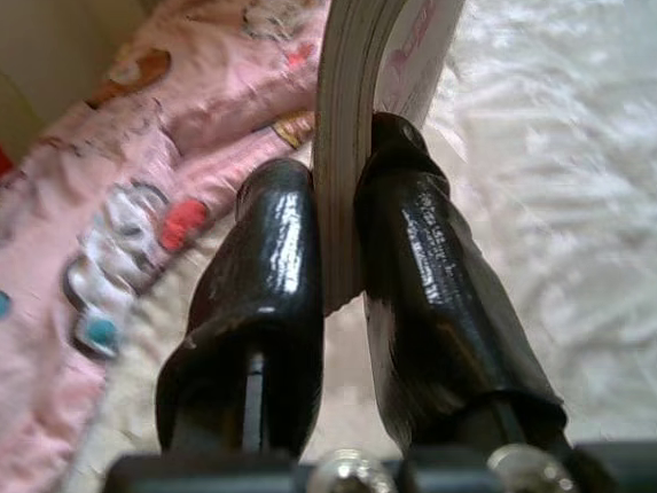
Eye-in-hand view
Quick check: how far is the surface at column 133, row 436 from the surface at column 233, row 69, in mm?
626 mm
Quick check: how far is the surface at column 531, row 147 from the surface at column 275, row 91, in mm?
351 mm
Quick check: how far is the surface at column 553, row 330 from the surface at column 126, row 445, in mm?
357 mm
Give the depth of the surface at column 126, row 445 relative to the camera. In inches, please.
14.7 in
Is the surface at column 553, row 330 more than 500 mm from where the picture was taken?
no
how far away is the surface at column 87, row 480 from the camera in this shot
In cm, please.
35.5 cm
